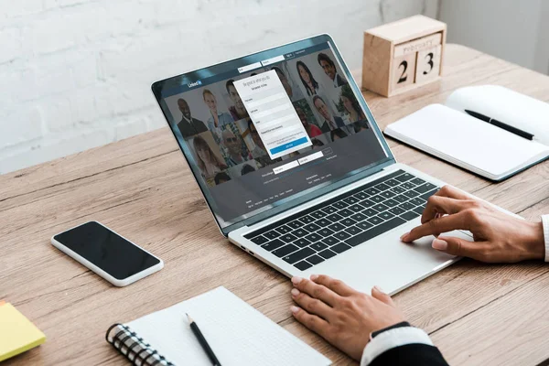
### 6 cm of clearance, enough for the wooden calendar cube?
No.

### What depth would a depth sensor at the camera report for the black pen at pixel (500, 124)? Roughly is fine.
156 cm.

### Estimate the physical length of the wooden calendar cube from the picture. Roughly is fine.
15 cm.

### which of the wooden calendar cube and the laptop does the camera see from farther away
The wooden calendar cube.

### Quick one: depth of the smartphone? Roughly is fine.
129 cm.

